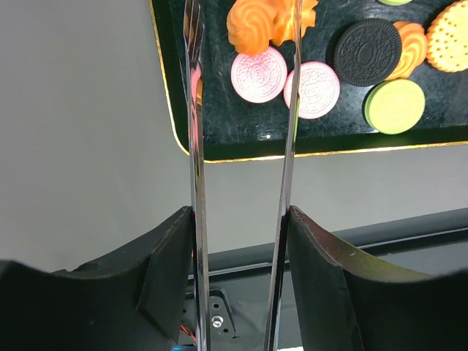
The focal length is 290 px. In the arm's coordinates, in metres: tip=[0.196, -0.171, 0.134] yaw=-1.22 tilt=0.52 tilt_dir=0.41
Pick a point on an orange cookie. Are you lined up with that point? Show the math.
Orange cookie: pixel (251, 17)
Going straight down, the gripper lands at: (244, 156)
Gap right in the image ≈ 0.005 m
Gap up in the image ≈ 0.105 m
Image right, in the arm's axes = (cos(yaw), sin(yaw)) = (cos(-1.22), sin(-1.22)) = (0.344, -0.939)
Image up, in the arm's axes = (-sin(yaw), cos(yaw)) = (0.939, 0.344)
Move = gap right × image right + gap up × image up = 0.005 × (0.344, -0.939) + 0.105 × (0.939, 0.344) = (0.100, 0.031) m
Target = tip + move = (0.196, -0.171) + (0.100, 0.031) = (0.296, -0.140) m
Distance to move = √(0.100² + 0.031²) = 0.105 m
Lined up (within 0.02 m)? 0.105 ≥ 0.02, so no
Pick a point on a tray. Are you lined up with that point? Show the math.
Tray: pixel (243, 131)
Going straight down, the gripper lands at: (244, 156)
Gap right in the image ≈ -0.002 m
Gap up in the image ≈ 0.018 m
Image right, in the arm's axes = (cos(yaw), sin(yaw)) = (cos(-1.22), sin(-1.22)) = (0.344, -0.939)
Image up, in the arm's axes = (-sin(yaw), cos(yaw)) = (0.939, 0.344)
Move = gap right × image right + gap up × image up = -0.002 × (0.344, -0.939) + 0.018 × (0.939, 0.344) = (0.016, 0.008) m
Target = tip + move = (0.196, -0.171) + (0.016, 0.008) = (0.212, -0.163) m
Distance to move = √(0.016² + 0.008²) = 0.018 m
Lined up (within 0.02 m)? 0.018 < 0.02, so yes
